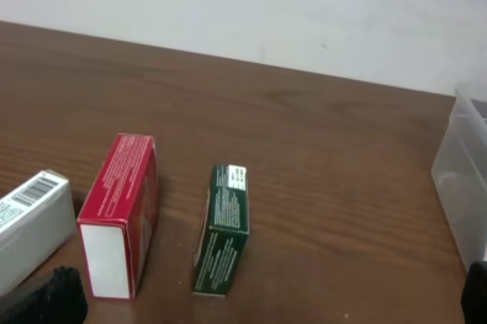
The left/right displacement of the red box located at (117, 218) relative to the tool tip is 3in to the left.
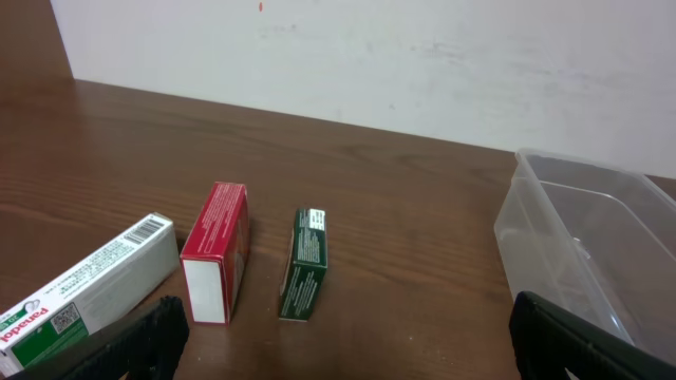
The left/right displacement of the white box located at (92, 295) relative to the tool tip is 6in to the left.
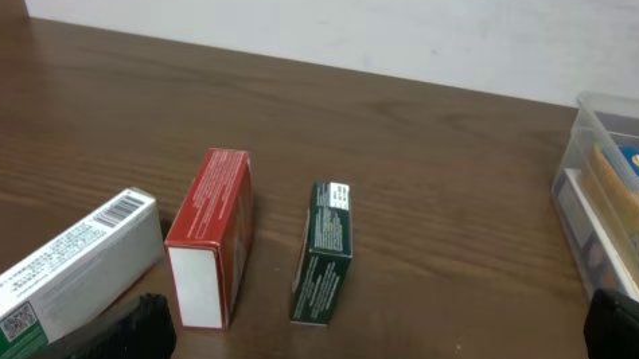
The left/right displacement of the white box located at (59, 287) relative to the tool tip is 6in to the left.
